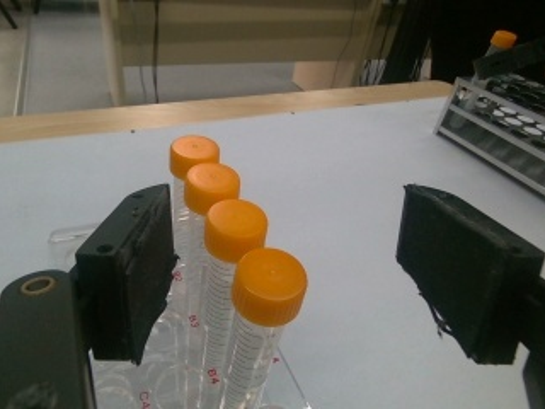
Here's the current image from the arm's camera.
The depth gap between point x=237, y=343 and the farther point x=523, y=144 is 28 cm.
In this image, point x=188, y=305 is behind point x=411, y=229 by roughly 5 cm.
The Euclidean distance from point x=411, y=229 to point x=411, y=355 measures 16 cm.
Straight-line distance, point x=188, y=305 to point x=441, y=79: 157 cm.
The distance separating point x=237, y=343 and point x=298, y=350 is roughly 11 cm.
Ranking point x=441, y=79 and point x=411, y=355 by depth, the farther comes out as point x=441, y=79.
Point x=298, y=350 has a depth from the camera of 22 cm.
